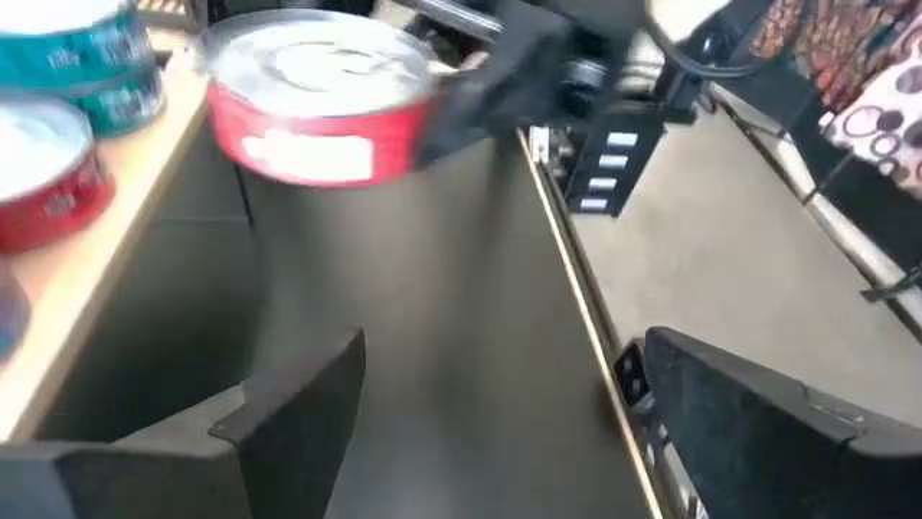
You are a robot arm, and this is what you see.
The fingertips would draw level with the silver tin at 314,64 after a forward move of 3.7 inches.
Measured against the claw, the silver tin at 314,64 lies left.
